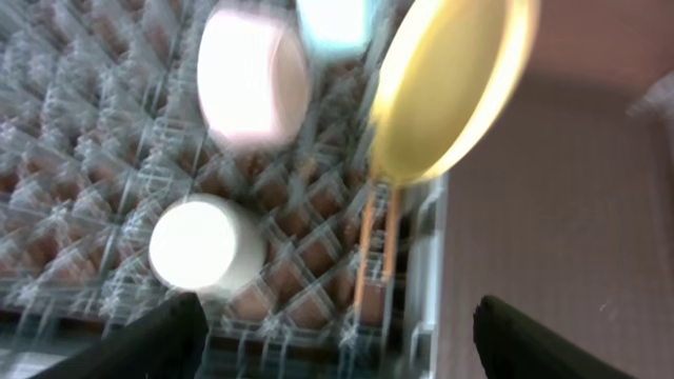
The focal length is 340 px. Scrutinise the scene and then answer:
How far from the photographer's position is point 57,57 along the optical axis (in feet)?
1.141

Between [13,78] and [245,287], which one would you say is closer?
[245,287]

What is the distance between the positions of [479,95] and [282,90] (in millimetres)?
144

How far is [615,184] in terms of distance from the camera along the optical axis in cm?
38.9

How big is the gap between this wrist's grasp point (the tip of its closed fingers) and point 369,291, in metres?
0.246

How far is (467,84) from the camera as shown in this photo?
0.252 meters

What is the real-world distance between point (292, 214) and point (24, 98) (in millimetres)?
283

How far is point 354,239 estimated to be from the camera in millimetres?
339

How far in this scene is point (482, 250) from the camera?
0.351 meters

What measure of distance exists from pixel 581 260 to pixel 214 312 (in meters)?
0.374

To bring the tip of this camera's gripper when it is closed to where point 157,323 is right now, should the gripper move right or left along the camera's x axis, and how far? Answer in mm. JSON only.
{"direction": "left", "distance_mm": 39}

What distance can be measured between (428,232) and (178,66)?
30.2 cm

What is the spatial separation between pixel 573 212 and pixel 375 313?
0.809 ft

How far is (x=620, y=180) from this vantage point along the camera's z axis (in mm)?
391

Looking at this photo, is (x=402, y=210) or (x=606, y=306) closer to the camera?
(x=402, y=210)

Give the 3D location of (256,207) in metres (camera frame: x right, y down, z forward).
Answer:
(-0.082, 0.018, 0.335)

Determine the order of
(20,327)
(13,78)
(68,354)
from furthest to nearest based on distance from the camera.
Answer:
(13,78)
(20,327)
(68,354)

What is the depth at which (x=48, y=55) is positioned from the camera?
0.347 metres

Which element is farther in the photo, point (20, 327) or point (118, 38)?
point (118, 38)

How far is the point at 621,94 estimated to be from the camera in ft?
1.397

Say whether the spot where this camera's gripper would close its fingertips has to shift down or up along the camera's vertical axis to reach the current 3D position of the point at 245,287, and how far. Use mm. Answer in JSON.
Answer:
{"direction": "down", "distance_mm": 55}

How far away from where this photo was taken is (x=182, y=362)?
3.41 inches

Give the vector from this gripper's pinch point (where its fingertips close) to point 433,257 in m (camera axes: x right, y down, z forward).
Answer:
(0.069, 0.015, 0.152)

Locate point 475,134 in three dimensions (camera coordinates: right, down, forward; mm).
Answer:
(84, -34, 210)

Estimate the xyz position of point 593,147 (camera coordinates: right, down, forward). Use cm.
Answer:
(29.9, -5.0, 39.9)

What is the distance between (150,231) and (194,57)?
0.185 meters

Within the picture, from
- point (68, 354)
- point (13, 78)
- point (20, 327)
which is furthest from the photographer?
point (13, 78)
